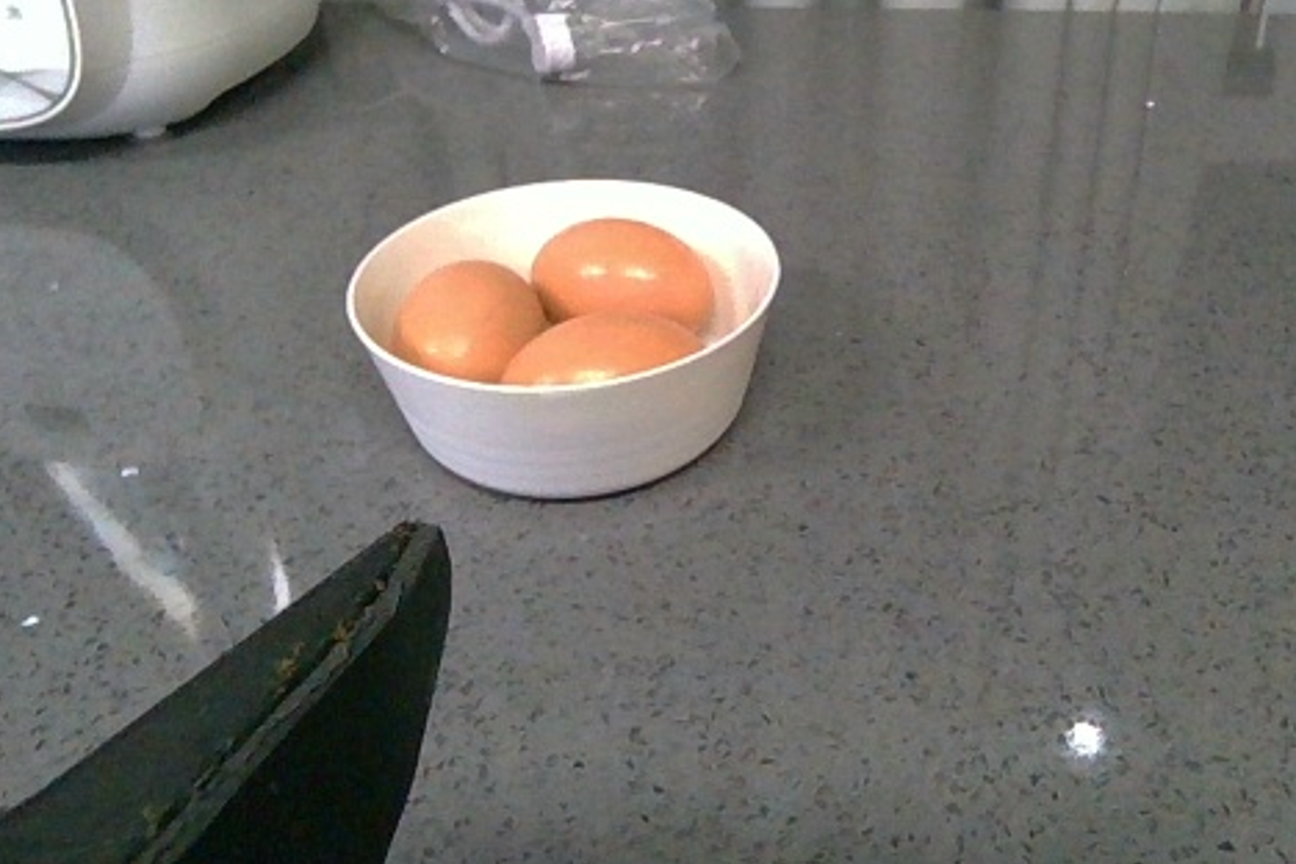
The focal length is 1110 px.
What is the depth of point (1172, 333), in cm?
37.1
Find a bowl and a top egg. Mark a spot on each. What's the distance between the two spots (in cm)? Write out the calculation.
Bowl: pixel (616, 436), depth ≈ 27.4 cm
Top egg: pixel (610, 264), depth ≈ 32.8 cm
Difference in the image plane ≈ 4.6 cm
Depth difference = 32.8 − 27.4 = 5.4 cm
Straight-line distance = √(difference in the image plane² + depth difference²) = √(4.6² + 5.4²) = 7.1 cm
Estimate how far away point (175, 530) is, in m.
0.28
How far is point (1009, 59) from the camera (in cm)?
62.5
